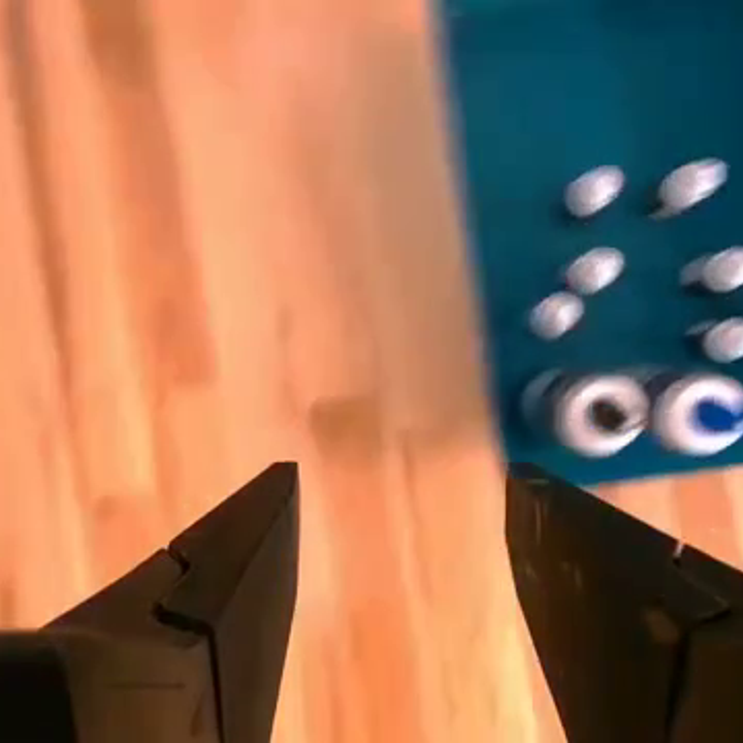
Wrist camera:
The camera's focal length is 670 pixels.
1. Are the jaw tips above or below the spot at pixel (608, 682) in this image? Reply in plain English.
The jaw tips appear above the spot at pixel (608, 682) in the image.
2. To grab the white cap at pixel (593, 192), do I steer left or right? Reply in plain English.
Right!
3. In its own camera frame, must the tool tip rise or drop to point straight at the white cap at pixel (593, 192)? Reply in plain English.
Go up.
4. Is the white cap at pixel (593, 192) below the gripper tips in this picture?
No.
